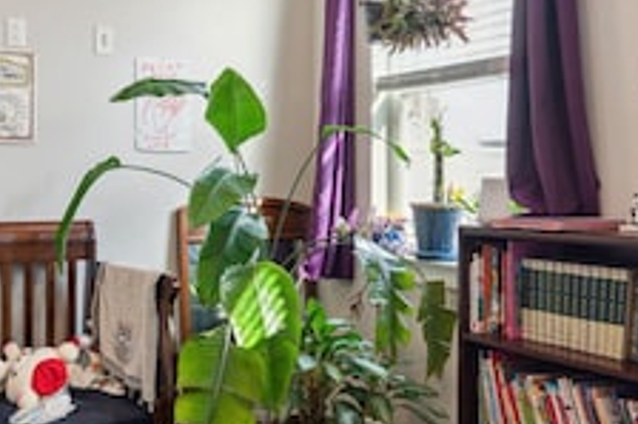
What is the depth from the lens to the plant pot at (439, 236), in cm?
325.0
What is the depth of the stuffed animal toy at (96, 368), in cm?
315.2
